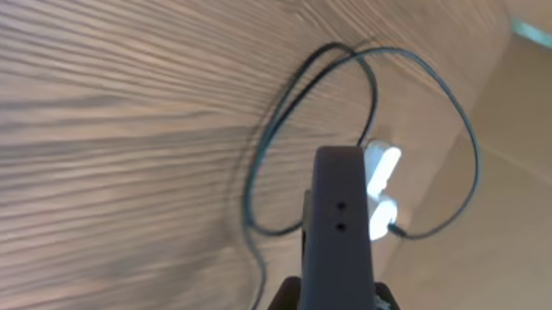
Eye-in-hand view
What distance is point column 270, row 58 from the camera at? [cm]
The depth is 33.7 cm.
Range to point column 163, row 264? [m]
0.368 m or so.
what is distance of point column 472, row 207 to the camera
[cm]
86.2 cm from the camera.
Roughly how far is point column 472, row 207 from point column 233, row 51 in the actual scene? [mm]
It's about 699 mm.
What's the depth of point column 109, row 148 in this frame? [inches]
About 10.8 in.
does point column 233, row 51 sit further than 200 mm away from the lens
yes
